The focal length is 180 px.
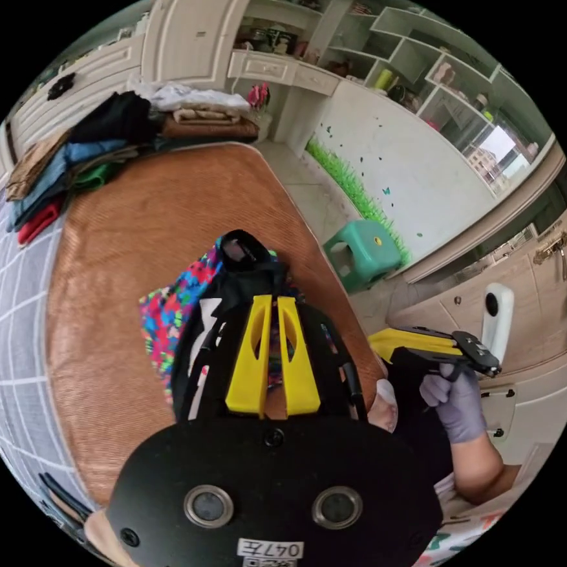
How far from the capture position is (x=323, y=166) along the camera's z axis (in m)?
2.214

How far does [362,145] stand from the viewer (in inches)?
63.37

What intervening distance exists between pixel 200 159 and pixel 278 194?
1.506 ft

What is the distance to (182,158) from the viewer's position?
2.391ft

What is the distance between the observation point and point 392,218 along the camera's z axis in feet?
5.534

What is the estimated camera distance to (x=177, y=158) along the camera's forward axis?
2.359 feet

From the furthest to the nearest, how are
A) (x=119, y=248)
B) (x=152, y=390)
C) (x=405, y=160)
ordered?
1. (x=405, y=160)
2. (x=119, y=248)
3. (x=152, y=390)

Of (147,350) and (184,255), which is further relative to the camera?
(184,255)

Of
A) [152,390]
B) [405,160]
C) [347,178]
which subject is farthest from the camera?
[347,178]

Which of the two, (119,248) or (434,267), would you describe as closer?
(119,248)

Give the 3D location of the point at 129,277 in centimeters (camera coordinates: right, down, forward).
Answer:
(-47.6, -2.8, 44.3)

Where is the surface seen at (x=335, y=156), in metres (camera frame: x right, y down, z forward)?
(0.677, -1.630, 1.983)

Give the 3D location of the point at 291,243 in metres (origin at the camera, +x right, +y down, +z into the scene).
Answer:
(0.032, -0.149, 0.670)

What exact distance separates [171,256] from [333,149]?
2.414 m

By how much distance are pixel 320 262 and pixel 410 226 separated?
4.944 feet

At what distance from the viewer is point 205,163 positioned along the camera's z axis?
2.452 ft

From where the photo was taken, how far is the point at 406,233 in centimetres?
159.3

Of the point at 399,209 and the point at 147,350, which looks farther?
the point at 399,209

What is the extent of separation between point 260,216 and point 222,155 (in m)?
0.497

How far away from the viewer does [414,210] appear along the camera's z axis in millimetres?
1442

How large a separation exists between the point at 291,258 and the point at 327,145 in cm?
228.7

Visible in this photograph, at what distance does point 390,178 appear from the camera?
1.526 metres

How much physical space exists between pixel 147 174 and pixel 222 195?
0.420 meters
